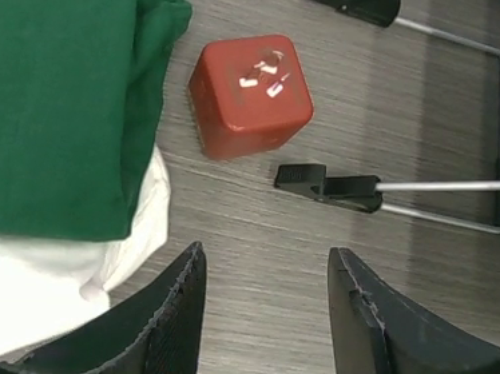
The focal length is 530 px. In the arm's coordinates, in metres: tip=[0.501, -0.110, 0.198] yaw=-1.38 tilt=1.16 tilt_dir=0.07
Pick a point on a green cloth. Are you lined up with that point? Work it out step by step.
Green cloth: at (12, 39)
Where the gripper would land if lowered vertically: (194, 299)
Gap right in the image ≈ -0.106 m
Gap up in the image ≈ 0.128 m
Image right, in the arm's axes = (cos(yaw), sin(yaw)) = (cos(-1.38), sin(-1.38)) = (0.190, -0.982)
Image up, in the arm's axes = (-sin(yaw), cos(yaw)) = (0.982, 0.190)
Move = gap right * image right + gap up * image up = -0.106 * (0.190, -0.982) + 0.128 * (0.982, 0.190) = (0.106, 0.128) m
Goal = tip + move = (0.501, -0.110) + (0.106, 0.128) = (0.607, 0.018) m
Length of the move = sqrt(0.106^2 + 0.128^2) = 0.166 m
Lined up (within 0.02 m)? 0.166 >= 0.02, so no
